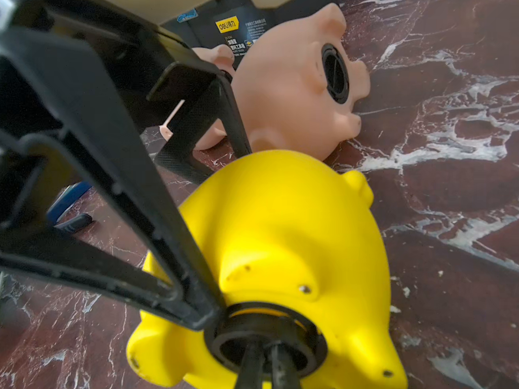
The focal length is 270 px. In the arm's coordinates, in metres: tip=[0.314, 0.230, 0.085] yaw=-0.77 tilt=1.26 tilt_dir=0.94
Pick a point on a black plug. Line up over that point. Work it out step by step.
Black plug: pixel (306, 334)
Spot straight below the gripper: (266, 353)
Error right in the picture ≈ 0.016 m
Error up in the picture ≈ 0.003 m
Picture right, in the arm's axes = (cos(yaw), sin(yaw)) = (cos(-0.77), sin(-0.77)) = (0.718, -0.696)
Picture up, in the arm's axes = (-sin(yaw), cos(yaw)) = (0.696, 0.718)
Move = error right × picture right + error up × picture up = 0.016 × (0.718, -0.696) + 0.003 × (0.696, 0.718) = (0.014, -0.009) m
New position = tip + move = (0.314, 0.230) + (0.014, -0.009) = (0.328, 0.221) m
Distance to move = √(0.014² + (-0.009)²) = 0.017 m
Already lined up (within 0.02 m)? 0.017 < 0.02, so yes
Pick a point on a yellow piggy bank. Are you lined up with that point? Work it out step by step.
Yellow piggy bank: pixel (282, 235)
Spot straight below the gripper: (266, 353)
Error right in the picture ≈ 0.020 m
Error up in the picture ≈ 0.018 m
Picture right, in the arm's axes = (cos(yaw), sin(yaw)) = (cos(-0.77), sin(-0.77)) = (0.718, -0.696)
Picture up, in the arm's axes = (-sin(yaw), cos(yaw)) = (0.696, 0.718)
Move = error right × picture right + error up × picture up = 0.020 × (0.718, -0.696) + 0.018 × (0.696, 0.718) = (0.027, -0.001) m
New position = tip + move = (0.314, 0.230) + (0.027, -0.001) = (0.341, 0.229) m
Distance to move = √(0.027² + (-0.001)²) = 0.027 m
Lined up (within 0.02 m)? 0.027 ≥ 0.02, so no
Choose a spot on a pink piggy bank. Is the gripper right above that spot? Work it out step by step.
Pink piggy bank: pixel (286, 91)
Spot straight below the gripper: (266, 353)
Error right in the picture ≈ 0.019 m
Error up in the picture ≈ 0.150 m
Picture right, in the arm's axes = (cos(yaw), sin(yaw)) = (cos(-0.77), sin(-0.77)) = (0.718, -0.696)
Picture up, in the arm's axes = (-sin(yaw), cos(yaw)) = (0.696, 0.718)
Move = error right × picture right + error up × picture up = 0.019 × (0.718, -0.696) + 0.150 × (0.696, 0.718) = (0.118, 0.094) m
New position = tip + move = (0.314, 0.230) + (0.118, 0.094) = (0.432, 0.324) m
Distance to move = √(0.118² + 0.094²) = 0.151 m
Lined up (within 0.02 m)? 0.151 ≥ 0.02, so no
